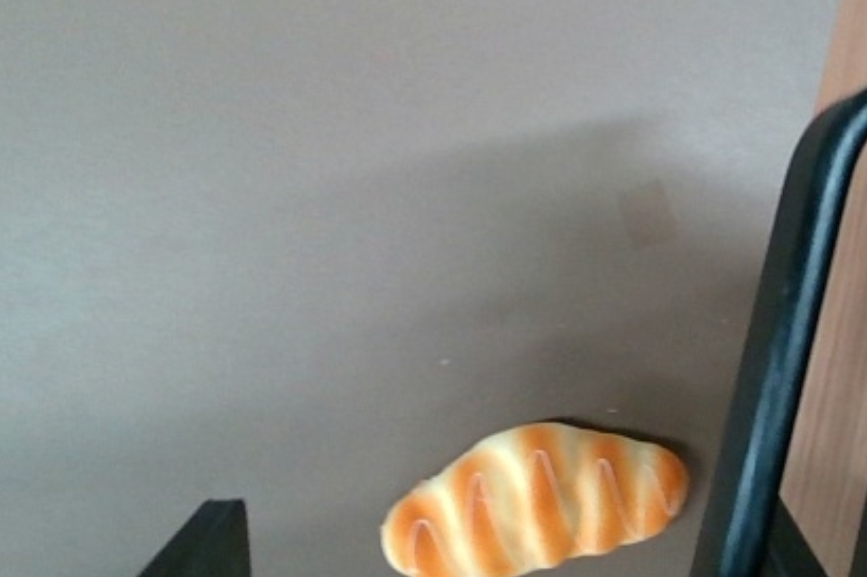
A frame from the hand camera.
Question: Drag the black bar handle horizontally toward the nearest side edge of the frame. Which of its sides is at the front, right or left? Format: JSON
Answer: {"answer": "right"}

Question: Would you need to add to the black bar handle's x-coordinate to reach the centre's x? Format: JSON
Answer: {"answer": "no"}

